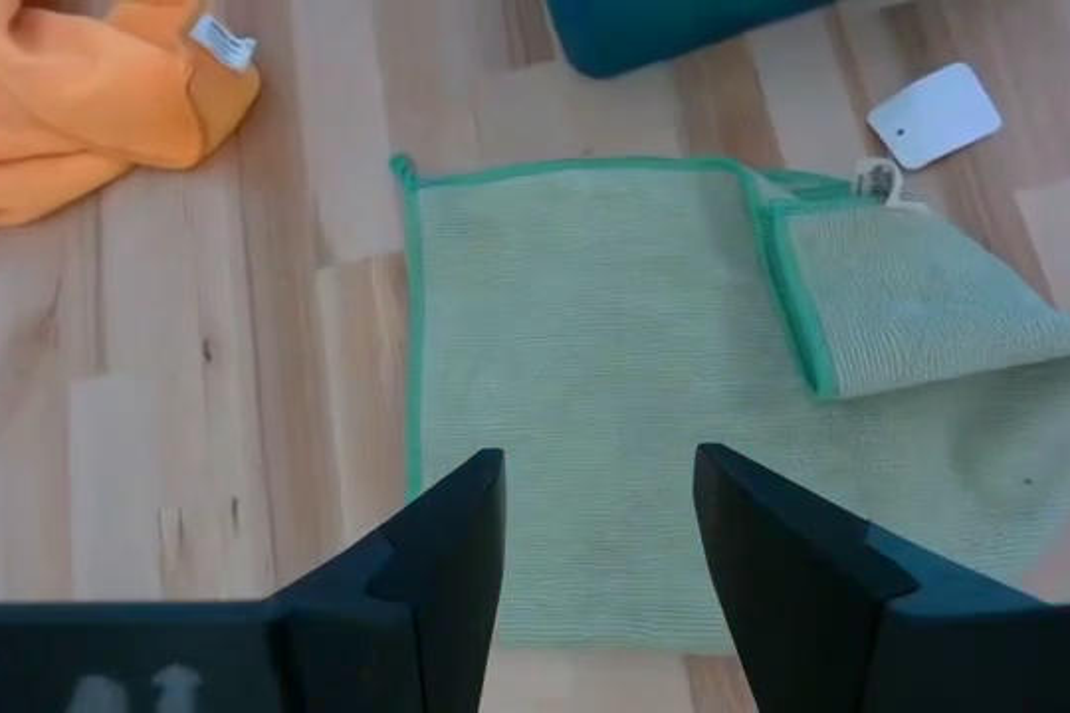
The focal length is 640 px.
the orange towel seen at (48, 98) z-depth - 0.309 meters.
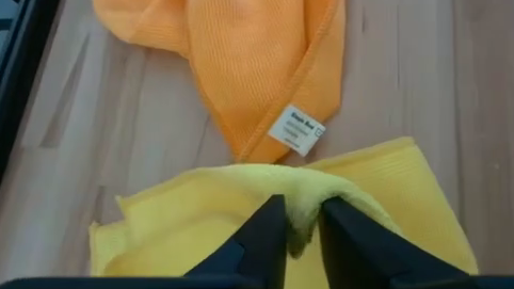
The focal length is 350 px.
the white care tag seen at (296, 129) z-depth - 0.191 meters.
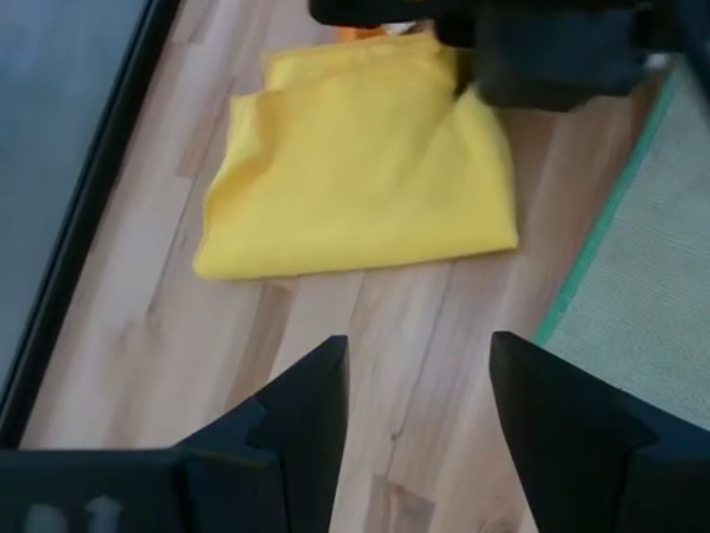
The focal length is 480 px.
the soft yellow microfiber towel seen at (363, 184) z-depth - 0.308 meters.
